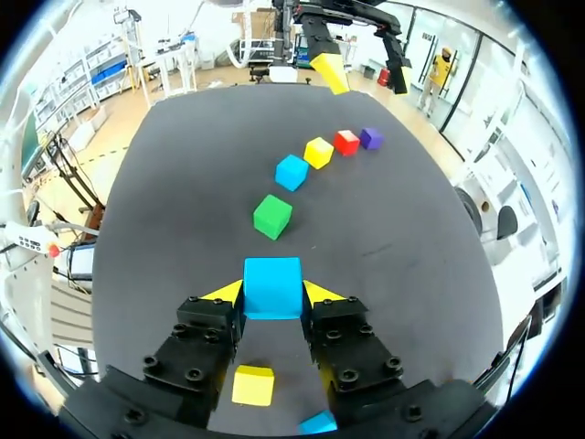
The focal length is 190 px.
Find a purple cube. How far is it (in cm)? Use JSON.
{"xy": [370, 139], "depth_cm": 30.6}
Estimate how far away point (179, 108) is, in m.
0.363
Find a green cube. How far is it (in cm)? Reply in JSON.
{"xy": [272, 212], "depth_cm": 19.6}
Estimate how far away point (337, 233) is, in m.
0.224
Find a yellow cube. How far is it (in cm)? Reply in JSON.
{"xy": [320, 150], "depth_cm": 26.1}
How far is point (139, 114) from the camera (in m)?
1.768
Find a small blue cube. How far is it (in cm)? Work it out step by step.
Pixel: (293, 168)
Edges: (282, 185), (300, 158)
Span in the image = √((300 − 282)² + (185 − 158)²) = 32 px
Real span ≈ 4.2 cm
Depth = focal length × real span ÷ span in the image = 190 × 4.2 ÷ 32 = 24.9 cm
